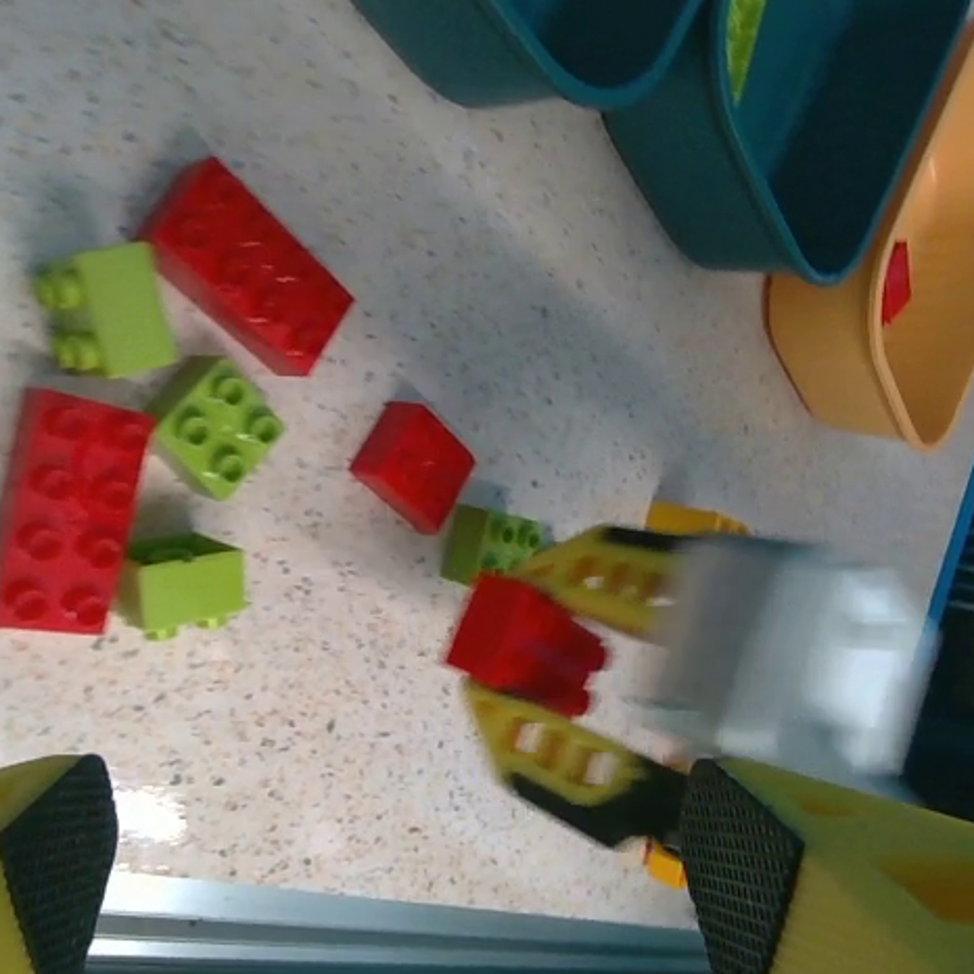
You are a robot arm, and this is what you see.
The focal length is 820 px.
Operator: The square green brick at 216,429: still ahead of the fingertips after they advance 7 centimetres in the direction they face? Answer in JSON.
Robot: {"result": true}
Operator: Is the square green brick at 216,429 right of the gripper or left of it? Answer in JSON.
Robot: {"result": "left"}
